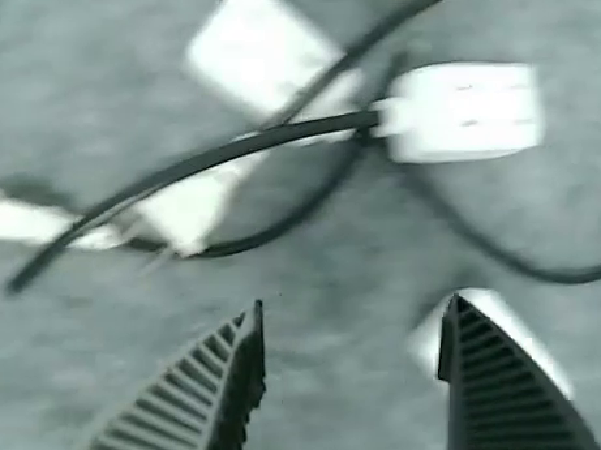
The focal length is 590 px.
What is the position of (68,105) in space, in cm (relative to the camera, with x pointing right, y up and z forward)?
(-7.4, 3.8, 19.0)

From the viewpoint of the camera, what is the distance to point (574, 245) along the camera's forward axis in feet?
0.739

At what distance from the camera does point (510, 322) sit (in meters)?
0.208

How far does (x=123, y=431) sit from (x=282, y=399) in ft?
0.387

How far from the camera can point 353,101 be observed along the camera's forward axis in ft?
0.686

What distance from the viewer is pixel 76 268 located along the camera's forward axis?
0.188 m

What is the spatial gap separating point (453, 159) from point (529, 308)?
0.208 ft

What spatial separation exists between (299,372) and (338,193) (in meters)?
0.063

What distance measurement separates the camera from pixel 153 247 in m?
0.193

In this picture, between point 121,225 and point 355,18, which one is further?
point 355,18

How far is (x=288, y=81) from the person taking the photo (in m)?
0.184

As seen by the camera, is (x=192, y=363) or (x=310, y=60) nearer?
(x=192, y=363)

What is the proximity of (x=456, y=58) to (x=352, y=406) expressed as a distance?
0.435 feet

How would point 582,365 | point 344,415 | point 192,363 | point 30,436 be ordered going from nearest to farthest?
1. point 192,363
2. point 30,436
3. point 344,415
4. point 582,365

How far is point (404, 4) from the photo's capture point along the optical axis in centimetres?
21.5

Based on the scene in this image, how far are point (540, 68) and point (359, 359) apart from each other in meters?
0.132

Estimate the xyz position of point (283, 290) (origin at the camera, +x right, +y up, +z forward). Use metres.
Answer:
(-0.006, -0.022, 0.201)

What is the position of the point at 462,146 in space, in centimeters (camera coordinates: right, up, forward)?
(5.5, 2.7, 19.8)

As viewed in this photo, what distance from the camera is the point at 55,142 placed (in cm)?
18.9

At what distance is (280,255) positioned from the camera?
7.92 inches

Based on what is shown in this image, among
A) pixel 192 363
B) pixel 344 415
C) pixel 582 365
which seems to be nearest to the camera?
pixel 192 363

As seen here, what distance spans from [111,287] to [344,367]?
0.268 feet

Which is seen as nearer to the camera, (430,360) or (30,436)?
(30,436)
